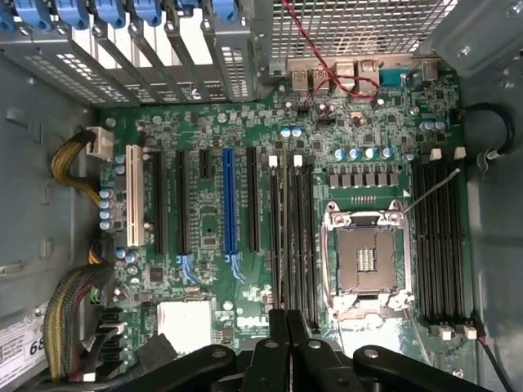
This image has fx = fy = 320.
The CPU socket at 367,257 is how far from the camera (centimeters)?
~27.9 cm

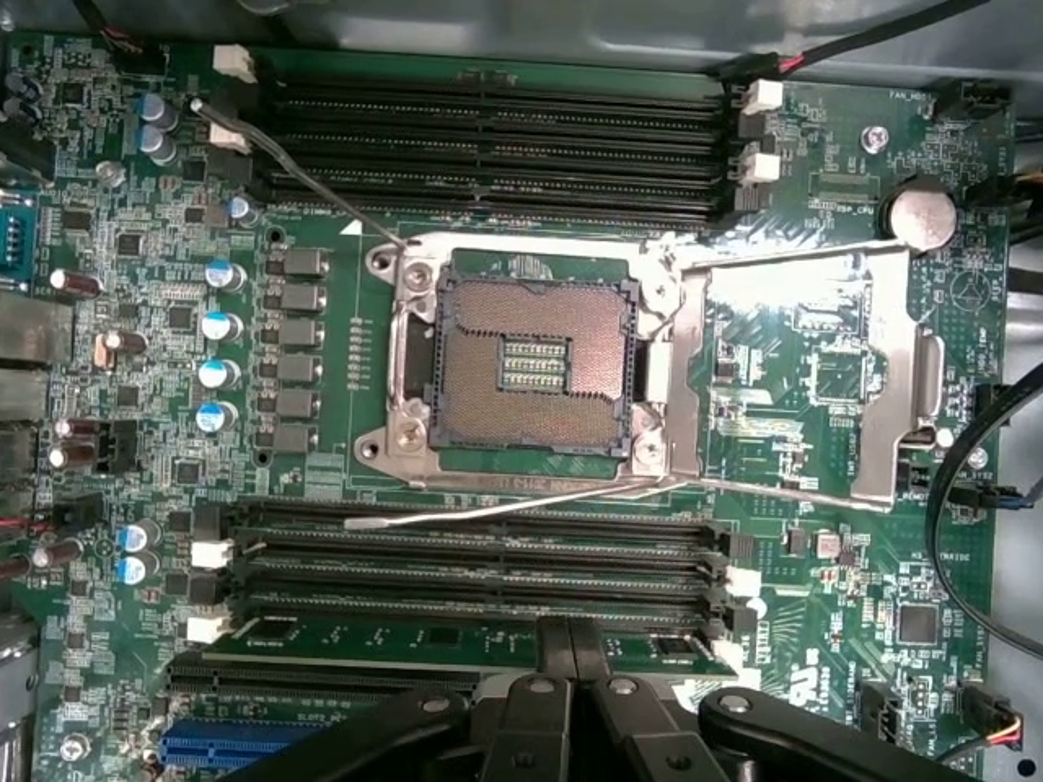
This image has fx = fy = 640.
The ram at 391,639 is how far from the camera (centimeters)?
~17.7 cm

